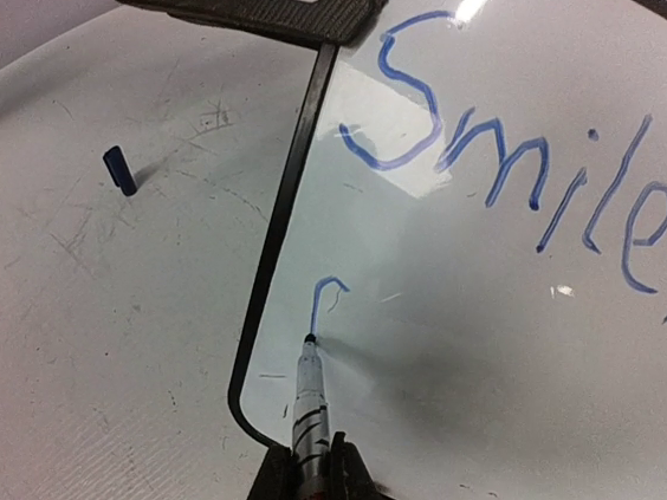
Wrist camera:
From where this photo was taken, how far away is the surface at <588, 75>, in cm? Looks like 8.7 cm.
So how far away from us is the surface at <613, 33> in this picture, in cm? About 8.1 cm from the camera.
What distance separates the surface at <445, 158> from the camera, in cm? I'd estimate 10.8 cm.
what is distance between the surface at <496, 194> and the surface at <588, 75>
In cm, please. Roughly 4.3 cm.
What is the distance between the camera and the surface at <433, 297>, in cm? The depth is 12.0 cm.
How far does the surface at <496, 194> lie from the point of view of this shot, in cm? It's roughly 10.6 cm from the lens.
